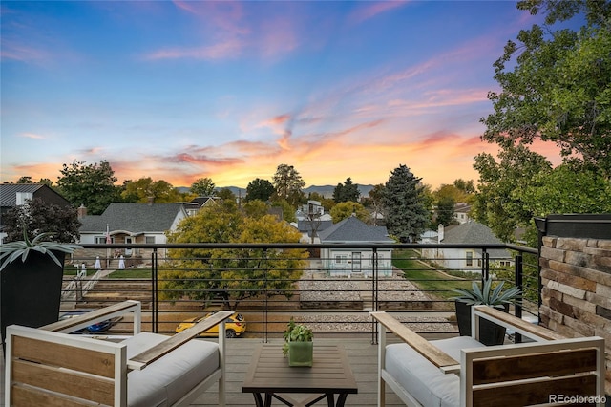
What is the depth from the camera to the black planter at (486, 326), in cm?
236.1
